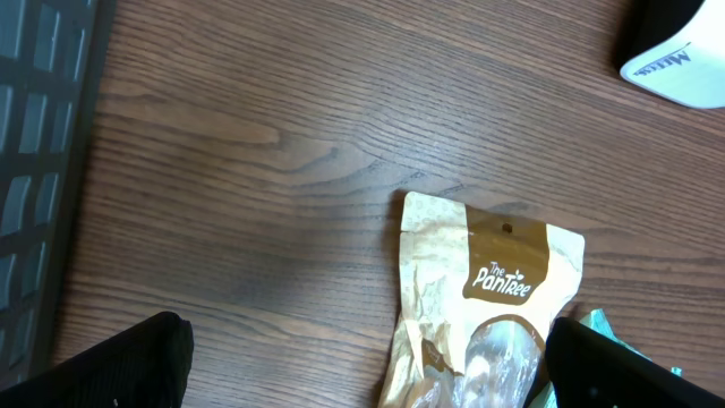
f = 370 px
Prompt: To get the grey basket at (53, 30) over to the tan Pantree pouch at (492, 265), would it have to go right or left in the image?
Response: right

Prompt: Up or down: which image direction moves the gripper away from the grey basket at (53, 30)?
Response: down

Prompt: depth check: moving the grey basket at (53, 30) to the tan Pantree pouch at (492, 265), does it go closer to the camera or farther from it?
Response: farther

